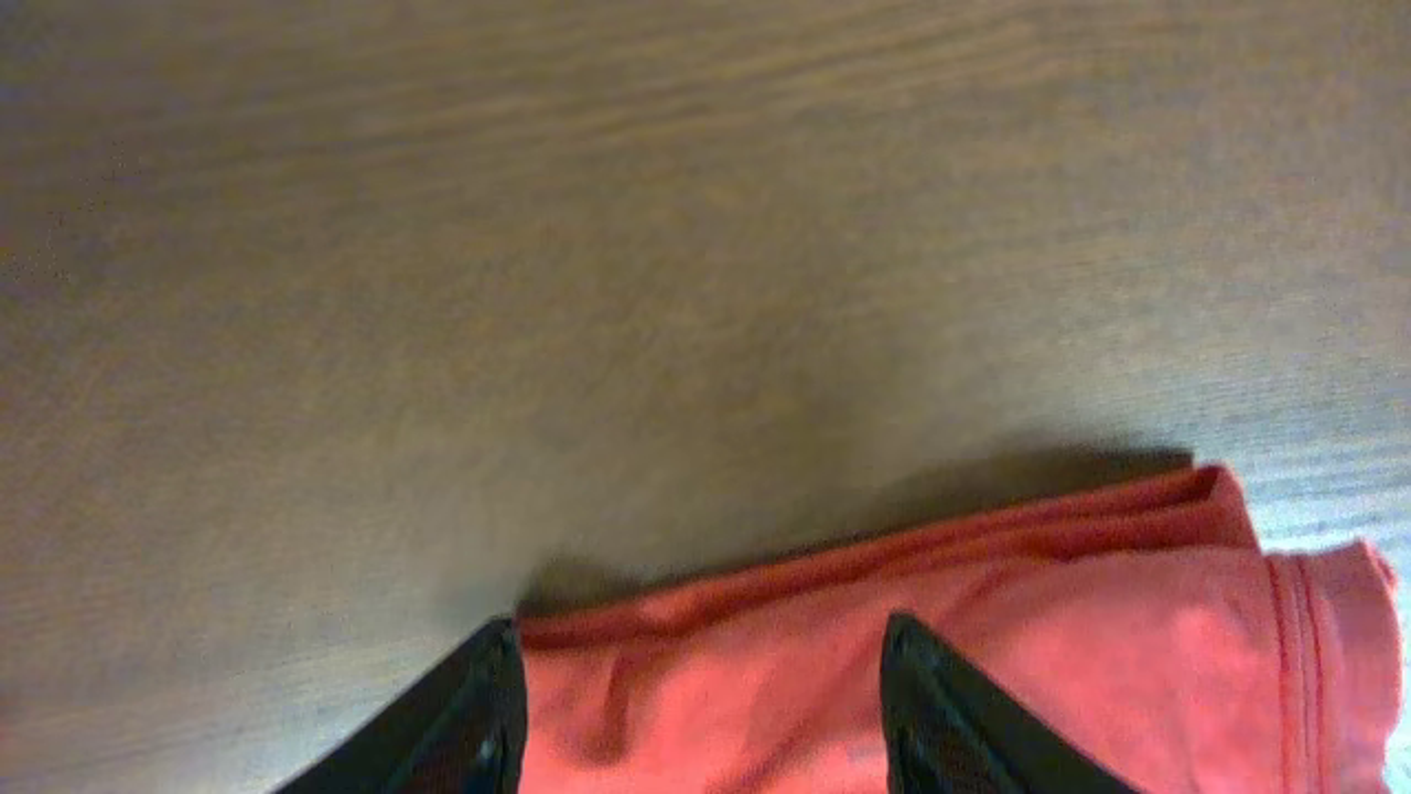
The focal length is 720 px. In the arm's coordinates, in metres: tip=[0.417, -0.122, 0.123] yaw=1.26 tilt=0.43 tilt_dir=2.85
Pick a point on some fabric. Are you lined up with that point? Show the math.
Fabric: at (1198, 651)
Going straight down, the gripper lands at: (707, 492)
Gap right in the image ≈ 0.132 m
Gap up in the image ≈ -0.035 m
Image right, in the arm's axes = (cos(yaw), sin(yaw)) = (cos(1.26), sin(1.26)) = (0.306, 0.952)
Image up, in the arm's axes = (-sin(yaw), cos(yaw)) = (-0.952, 0.306)
Move = gap right × image right + gap up × image up = 0.132 × (0.306, 0.952) + (-0.035) × (-0.952, 0.306) = (0.074, 0.115) m
Target = tip + move = (0.417, -0.122) + (0.074, 0.115) = (0.491, -0.007) m
Length of the move = √(0.074² + 0.115²) = 0.137 m
Lined up (within 0.02 m)? 0.137 ≥ 0.02, so no
